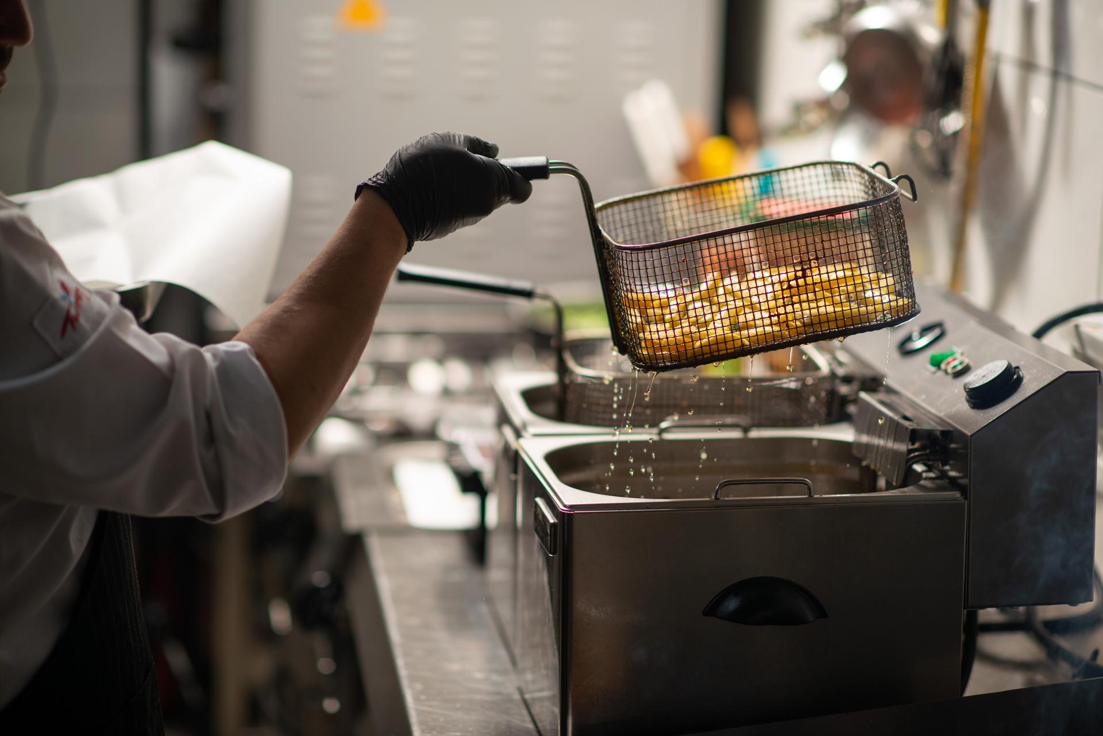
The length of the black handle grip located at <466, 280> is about 11 cm.
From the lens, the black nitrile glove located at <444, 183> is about 103 cm away.
